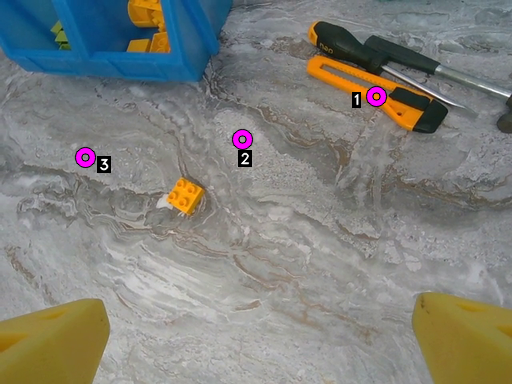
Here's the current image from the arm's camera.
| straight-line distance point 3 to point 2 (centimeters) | 22.0 |
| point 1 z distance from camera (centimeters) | 31.2 |
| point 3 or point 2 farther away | point 3 |
